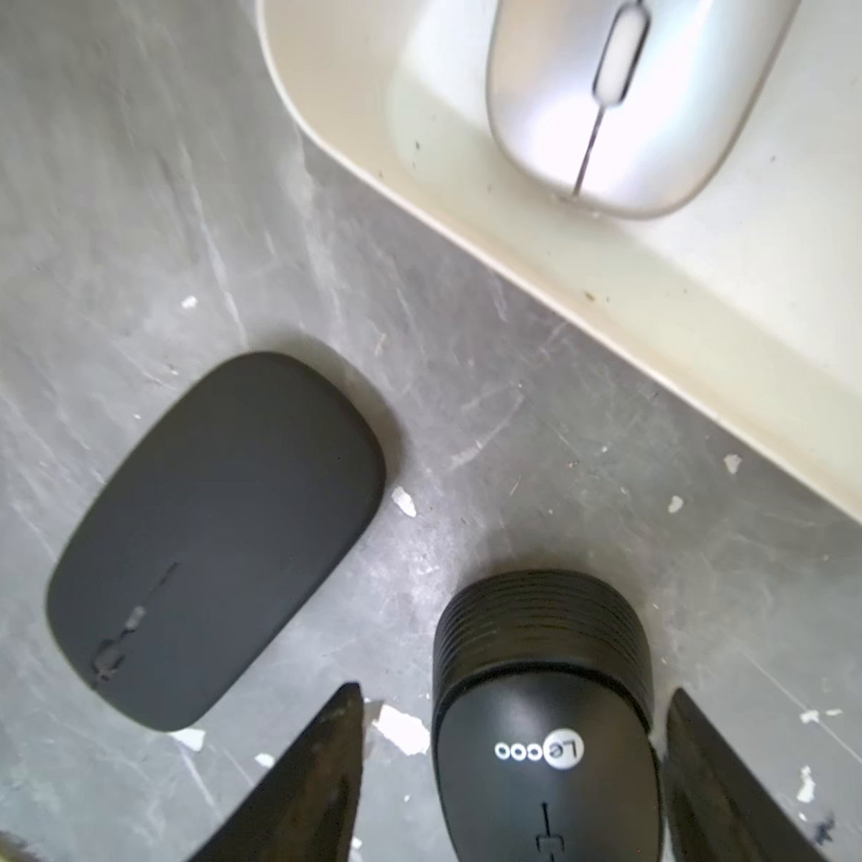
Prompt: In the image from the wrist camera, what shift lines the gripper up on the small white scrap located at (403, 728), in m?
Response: left 0.033; down 0.058

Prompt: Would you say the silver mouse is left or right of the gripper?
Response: right

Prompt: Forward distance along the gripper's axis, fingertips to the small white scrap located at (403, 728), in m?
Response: 0.035

